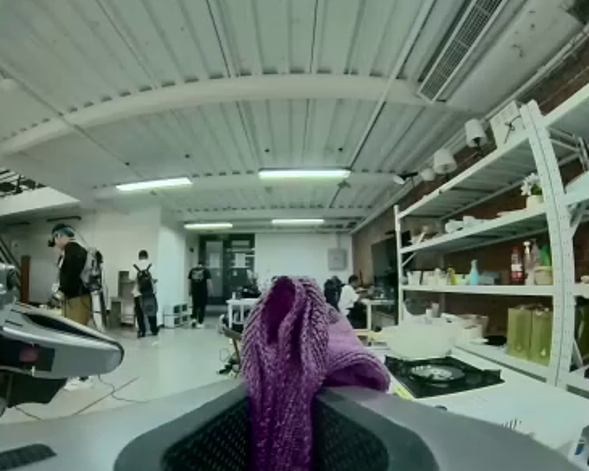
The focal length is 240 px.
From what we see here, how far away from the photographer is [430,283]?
217.5 cm

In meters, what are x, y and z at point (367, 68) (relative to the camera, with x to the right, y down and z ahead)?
(0.661, -1.506, 1.965)

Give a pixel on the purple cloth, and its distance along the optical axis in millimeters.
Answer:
(283, 378), 82 millimeters

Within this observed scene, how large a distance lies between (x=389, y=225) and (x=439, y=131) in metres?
2.16

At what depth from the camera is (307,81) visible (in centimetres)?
197.3

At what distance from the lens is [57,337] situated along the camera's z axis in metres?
0.12

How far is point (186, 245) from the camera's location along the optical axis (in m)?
5.55

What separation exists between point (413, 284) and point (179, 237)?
508.5 centimetres

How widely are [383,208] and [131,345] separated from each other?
5.25 metres

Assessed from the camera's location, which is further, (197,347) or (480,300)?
(197,347)

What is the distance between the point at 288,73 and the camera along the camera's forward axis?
200.9 cm

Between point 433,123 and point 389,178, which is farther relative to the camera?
point 389,178

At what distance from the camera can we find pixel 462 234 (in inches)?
67.33

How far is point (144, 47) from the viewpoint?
1553mm

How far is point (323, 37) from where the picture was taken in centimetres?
166.4

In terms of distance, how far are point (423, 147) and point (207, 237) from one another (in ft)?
15.18

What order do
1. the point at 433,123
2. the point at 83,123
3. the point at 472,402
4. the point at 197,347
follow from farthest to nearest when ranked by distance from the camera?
the point at 197,347
the point at 433,123
the point at 83,123
the point at 472,402

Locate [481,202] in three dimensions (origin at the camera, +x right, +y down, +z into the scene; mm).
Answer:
(1890, -365, 2161)
